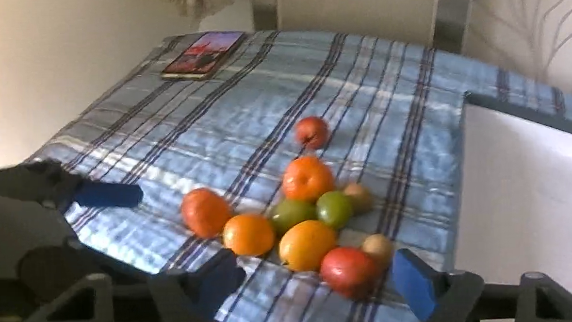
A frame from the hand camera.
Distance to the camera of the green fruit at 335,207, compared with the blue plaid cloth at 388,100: closer.
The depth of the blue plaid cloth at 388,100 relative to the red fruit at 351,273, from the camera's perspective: farther.
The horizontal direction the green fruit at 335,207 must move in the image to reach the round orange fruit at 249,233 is left.
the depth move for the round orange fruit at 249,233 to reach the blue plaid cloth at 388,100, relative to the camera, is farther
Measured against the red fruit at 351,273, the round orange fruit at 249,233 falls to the left in the image.
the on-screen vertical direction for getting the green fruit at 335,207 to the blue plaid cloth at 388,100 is up
